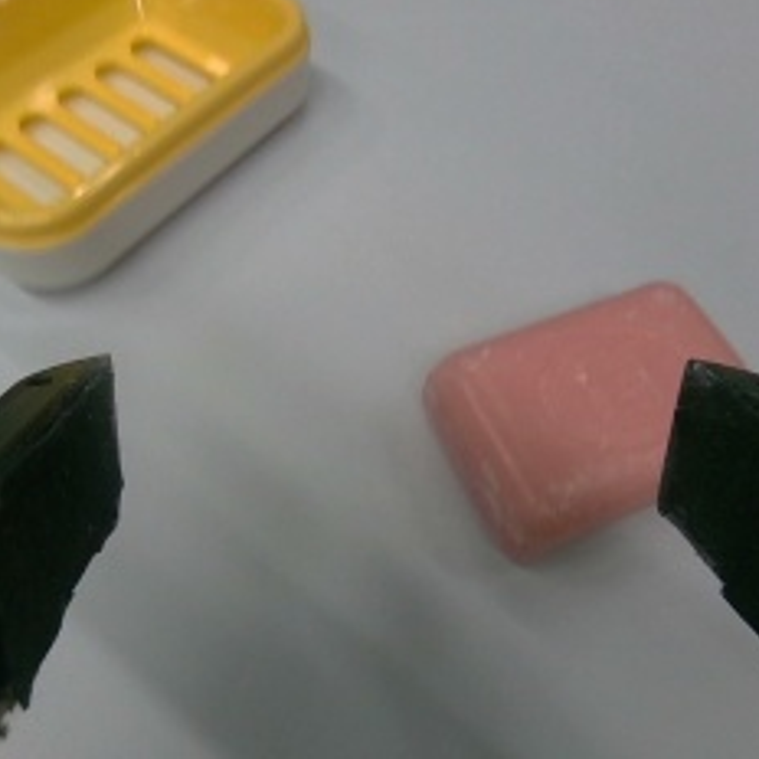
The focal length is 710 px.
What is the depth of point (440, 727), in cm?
16.3
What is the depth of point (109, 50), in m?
0.255
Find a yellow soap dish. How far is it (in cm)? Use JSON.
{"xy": [86, 93], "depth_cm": 24.3}
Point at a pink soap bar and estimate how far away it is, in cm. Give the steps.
Pixel: (554, 397)
Edges: (455, 474), (727, 345)
Size in the image = sqrt((727 - 455)^2 + (474 - 345)^2) = 301 px
Real size: about 7.8 cm
Depth = focal length * real size / size in the image = 710 * 7.8 / 301 = 18.4 cm
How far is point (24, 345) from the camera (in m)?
0.208
